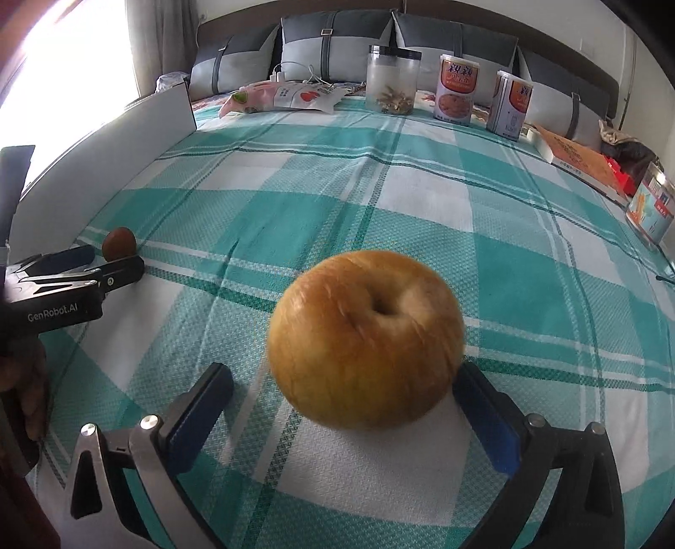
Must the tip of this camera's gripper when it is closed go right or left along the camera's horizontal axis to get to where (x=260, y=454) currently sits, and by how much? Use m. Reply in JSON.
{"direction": "left", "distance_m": 0.034}

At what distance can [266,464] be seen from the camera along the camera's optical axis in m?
0.085

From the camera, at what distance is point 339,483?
0.265 ft

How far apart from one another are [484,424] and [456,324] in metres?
0.040

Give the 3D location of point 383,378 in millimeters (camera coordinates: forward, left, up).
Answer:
(68, -12, -24)

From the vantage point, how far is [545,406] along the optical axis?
0.301 ft

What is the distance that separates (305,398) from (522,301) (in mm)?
136

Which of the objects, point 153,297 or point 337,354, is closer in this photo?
point 337,354

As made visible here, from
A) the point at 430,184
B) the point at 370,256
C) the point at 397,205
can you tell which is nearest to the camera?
the point at 370,256

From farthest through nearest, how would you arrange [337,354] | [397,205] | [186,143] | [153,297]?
[186,143] → [397,205] → [153,297] → [337,354]

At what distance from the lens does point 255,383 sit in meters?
0.105

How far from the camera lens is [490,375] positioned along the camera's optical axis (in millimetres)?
106

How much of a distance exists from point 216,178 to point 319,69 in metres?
1.095

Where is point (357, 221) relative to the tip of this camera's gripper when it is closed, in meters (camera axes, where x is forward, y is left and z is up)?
(0.040, -0.010, 0.083)

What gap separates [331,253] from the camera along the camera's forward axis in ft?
0.494

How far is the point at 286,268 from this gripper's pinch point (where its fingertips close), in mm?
60

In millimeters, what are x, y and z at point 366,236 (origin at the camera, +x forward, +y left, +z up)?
(160, -16, 34)

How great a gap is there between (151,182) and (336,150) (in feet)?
0.742

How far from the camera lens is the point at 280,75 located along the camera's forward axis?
84.3 centimetres

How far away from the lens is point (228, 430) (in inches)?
3.61

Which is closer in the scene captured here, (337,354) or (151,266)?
(337,354)

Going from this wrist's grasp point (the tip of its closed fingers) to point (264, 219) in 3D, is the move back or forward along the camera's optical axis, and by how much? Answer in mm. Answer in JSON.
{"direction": "forward", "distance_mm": 42}

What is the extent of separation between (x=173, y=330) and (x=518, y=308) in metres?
0.197

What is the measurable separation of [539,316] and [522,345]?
0.027 m

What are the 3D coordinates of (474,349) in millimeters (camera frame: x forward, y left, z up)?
(114, -66, -29)

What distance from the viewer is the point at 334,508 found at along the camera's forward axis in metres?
0.074

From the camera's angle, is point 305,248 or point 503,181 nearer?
point 305,248
